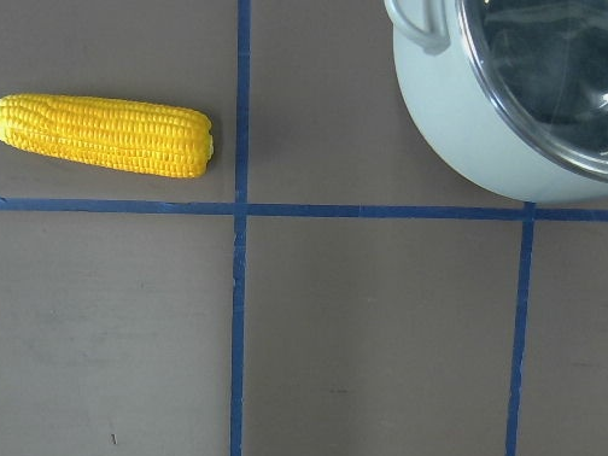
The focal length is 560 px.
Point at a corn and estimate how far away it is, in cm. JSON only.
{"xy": [91, 135], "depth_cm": 39.7}
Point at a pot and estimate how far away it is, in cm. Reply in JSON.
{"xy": [469, 133], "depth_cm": 36.2}
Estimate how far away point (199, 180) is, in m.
0.45
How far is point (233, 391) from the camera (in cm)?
46.9
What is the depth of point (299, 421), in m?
0.47
